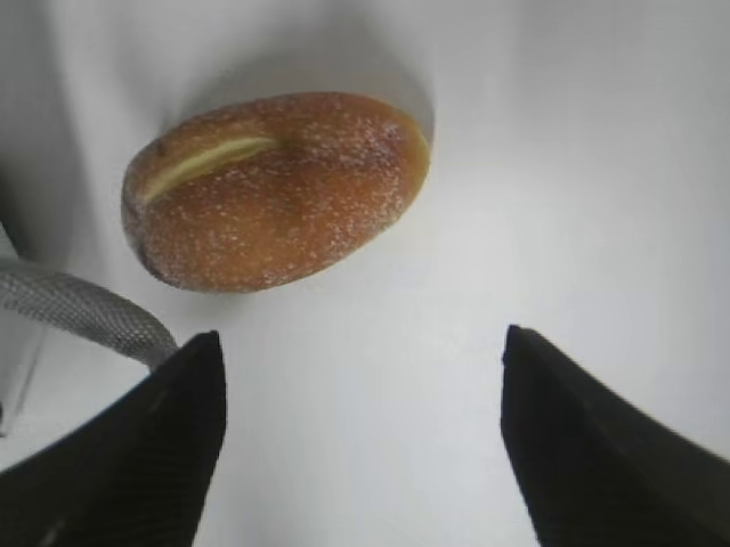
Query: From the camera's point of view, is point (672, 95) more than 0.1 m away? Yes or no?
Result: yes
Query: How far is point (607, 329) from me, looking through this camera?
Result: The depth is 0.222 m.
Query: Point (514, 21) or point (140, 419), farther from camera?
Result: I think point (514, 21).
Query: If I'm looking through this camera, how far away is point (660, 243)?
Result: About 0.207 m from the camera.
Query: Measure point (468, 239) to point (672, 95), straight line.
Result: I get 0.086 m.
